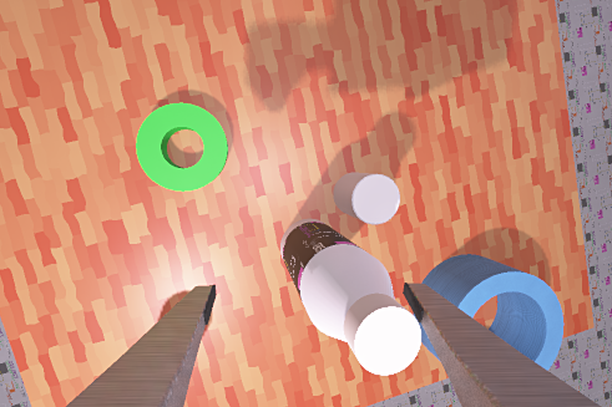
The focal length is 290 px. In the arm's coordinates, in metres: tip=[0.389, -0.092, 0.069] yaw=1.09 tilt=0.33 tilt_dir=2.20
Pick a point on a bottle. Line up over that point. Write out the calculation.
Bottle: at (350, 296)
Going straight down, the gripper lands at: (271, 222)
Gap right in the image ~ 0.023 m
Gap up in the image ~ -0.013 m
Image right, in the arm's axes = (cos(yaw), sin(yaw)) = (cos(1.09), sin(1.09)) = (0.462, 0.887)
Image up, in the arm's axes = (-sin(yaw), cos(yaw)) = (-0.887, 0.462)
Move = gap right * image right + gap up * image up = 0.023 * (0.462, 0.887) + (-0.013) * (-0.887, 0.462) = (0.022, 0.014) m
New position = tip + move = (0.389, -0.092) + (0.022, 0.014) = (0.411, -0.078) m
Length of the move = sqrt(0.022**2 + 0.014**2) = 0.026 m
Lined up already (within 0.02 m)? 0.026 >= 0.02, so no
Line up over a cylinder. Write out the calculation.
Cylinder: at (367, 197)
Going straight down, the gripper lands at: (271, 222)
Gap right in the image ~ 0.067 m
Gap up in the image ~ 0.025 m
Image right, in the arm's axes = (cos(yaw), sin(yaw)) = (cos(1.09), sin(1.09)) = (0.462, 0.887)
Image up, in the arm's axes = (-sin(yaw), cos(yaw)) = (-0.887, 0.462)
Move = gap right * image right + gap up * image up = 0.067 * (0.462, 0.887) + 0.025 * (-0.887, 0.462) = (0.009, 0.071) m
New position = tip + move = (0.389, -0.092) + (0.009, 0.071) = (0.398, -0.021) m
Length of the move = sqrt(0.009**2 + 0.071**2) = 0.072 m
Lined up already (within 0.02 m)? 0.072 >= 0.02, so no
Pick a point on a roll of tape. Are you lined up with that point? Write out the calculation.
Roll of tape: at (158, 141)
Going straight down, the gripper lands at: (271, 222)
Gap right in the image ~ -0.087 m
Gap up in the image ~ 0.070 m
Image right, in the arm's axes = (cos(yaw), sin(yaw)) = (cos(1.09), sin(1.09)) = (0.462, 0.887)
Image up, in the arm's axes = (-sin(yaw), cos(yaw)) = (-0.887, 0.462)
Move = gap right * image right + gap up * image up = -0.087 * (0.462, 0.887) + 0.070 * (-0.887, 0.462) = (-0.102, -0.045) m
New position = tip + move = (0.389, -0.092) + (-0.102, -0.045) = (0.287, -0.137) m
Length of the move = sqrt((-0.102)**2 + (-0.045)**2) = 0.111 m
Lined up (within 0.02 m)? 0.111 >= 0.02, so no
